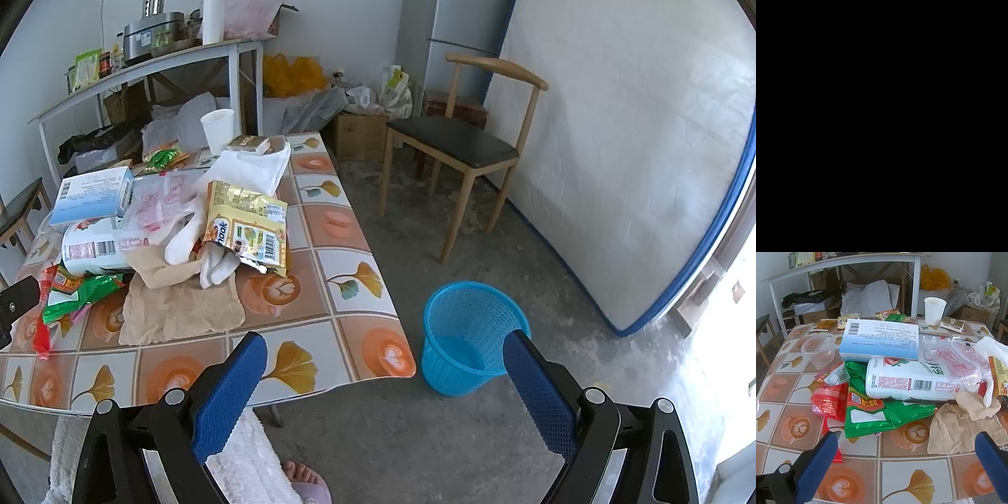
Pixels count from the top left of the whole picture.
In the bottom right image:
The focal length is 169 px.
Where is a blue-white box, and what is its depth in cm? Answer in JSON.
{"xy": [881, 340], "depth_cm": 27.2}
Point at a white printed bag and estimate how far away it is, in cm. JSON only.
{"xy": [907, 382], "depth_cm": 24.3}
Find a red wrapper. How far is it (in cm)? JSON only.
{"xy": [830, 403], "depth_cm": 24.8}
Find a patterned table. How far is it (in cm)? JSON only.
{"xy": [915, 480], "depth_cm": 20.3}
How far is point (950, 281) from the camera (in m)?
1.583
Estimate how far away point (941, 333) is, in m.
0.517
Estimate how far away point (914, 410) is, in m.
0.239
